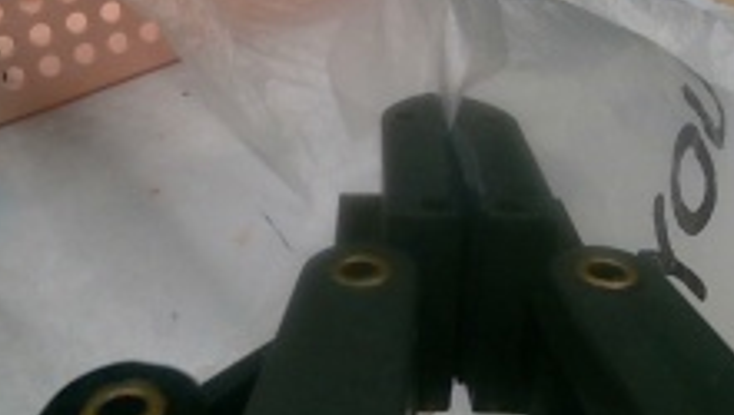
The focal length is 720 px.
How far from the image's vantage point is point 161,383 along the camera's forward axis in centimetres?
6.1

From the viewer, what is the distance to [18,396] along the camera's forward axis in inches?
8.58

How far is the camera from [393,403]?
56 millimetres

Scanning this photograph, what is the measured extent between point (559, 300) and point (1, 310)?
221 mm

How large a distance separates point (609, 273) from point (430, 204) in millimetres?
21

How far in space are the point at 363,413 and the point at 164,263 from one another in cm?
21.0

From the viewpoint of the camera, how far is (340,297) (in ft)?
0.22

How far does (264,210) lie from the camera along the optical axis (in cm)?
27.1

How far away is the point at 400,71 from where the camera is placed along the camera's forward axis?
0.13 m

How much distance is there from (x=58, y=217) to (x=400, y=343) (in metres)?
0.24

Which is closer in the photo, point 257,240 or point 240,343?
point 240,343

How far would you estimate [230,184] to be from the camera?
281 mm

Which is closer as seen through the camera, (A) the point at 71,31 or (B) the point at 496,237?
(B) the point at 496,237

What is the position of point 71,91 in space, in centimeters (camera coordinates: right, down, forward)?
(-12.8, -5.1, 31.2)

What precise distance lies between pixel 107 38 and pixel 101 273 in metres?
0.11

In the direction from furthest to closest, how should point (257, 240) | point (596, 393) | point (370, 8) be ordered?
point (257, 240), point (370, 8), point (596, 393)

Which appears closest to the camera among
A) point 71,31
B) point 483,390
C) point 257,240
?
point 483,390

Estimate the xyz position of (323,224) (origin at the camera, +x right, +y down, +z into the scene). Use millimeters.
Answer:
(-15, 5, 263)

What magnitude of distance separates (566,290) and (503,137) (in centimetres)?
3.1

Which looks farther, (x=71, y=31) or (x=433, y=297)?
(x=71, y=31)

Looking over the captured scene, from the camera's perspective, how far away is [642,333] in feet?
0.20

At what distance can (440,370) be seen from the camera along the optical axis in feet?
0.27

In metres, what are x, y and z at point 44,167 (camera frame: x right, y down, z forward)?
(-0.127, -0.016, 0.288)
